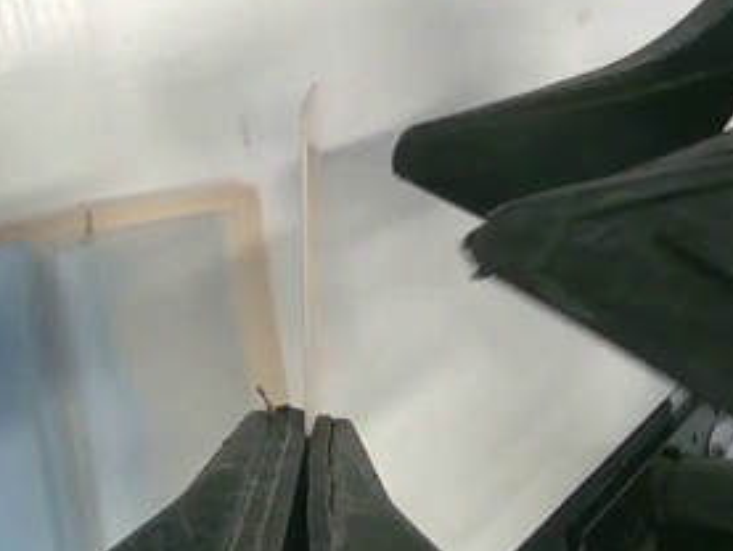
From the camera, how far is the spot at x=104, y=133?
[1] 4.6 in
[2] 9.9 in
[2] 9.9 in
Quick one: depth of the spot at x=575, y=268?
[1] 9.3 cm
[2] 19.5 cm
[2] 19.5 cm
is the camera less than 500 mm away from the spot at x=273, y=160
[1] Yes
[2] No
[1] Yes
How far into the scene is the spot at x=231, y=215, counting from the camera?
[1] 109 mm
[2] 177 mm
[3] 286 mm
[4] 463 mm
[3] 286 mm
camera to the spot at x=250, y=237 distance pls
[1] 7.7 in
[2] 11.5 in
[2] 11.5 in
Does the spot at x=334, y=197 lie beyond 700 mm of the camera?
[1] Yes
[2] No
[2] No
